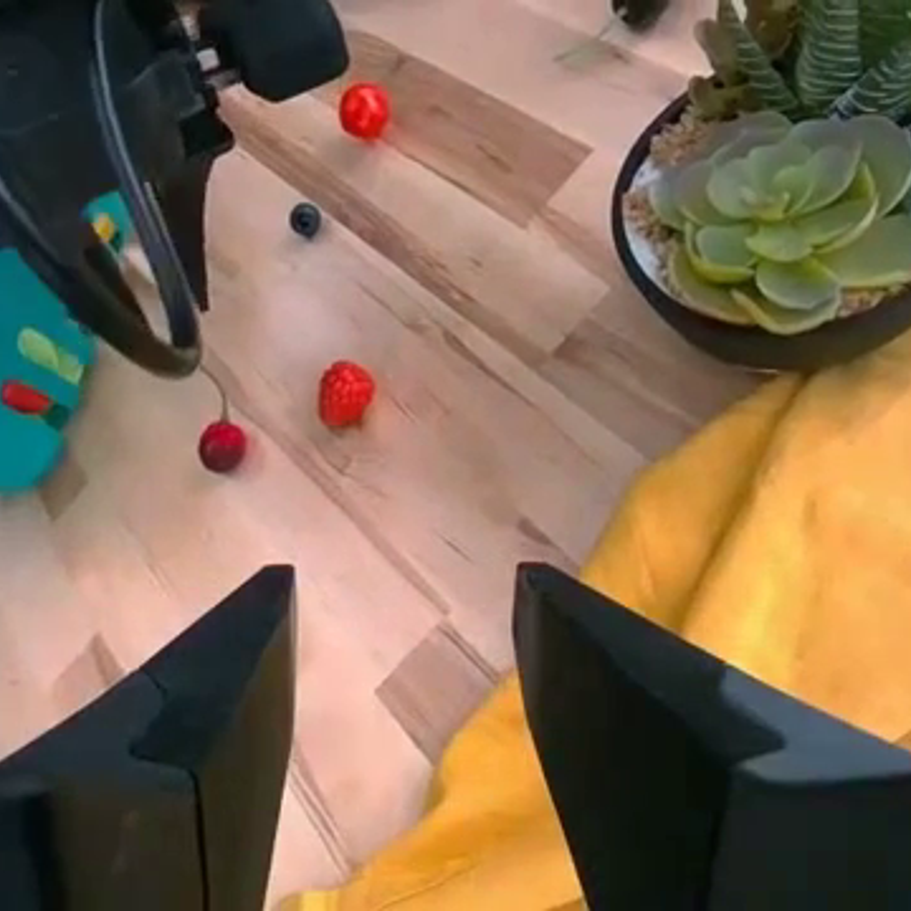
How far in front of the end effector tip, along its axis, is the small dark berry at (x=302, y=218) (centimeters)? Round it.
32 cm or so.
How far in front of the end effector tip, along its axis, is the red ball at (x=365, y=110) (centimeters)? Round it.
33 cm or so.
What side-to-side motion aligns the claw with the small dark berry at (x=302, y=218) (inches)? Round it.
Best guess: 1 in to the left.
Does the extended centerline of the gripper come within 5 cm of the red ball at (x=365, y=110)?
Nope.
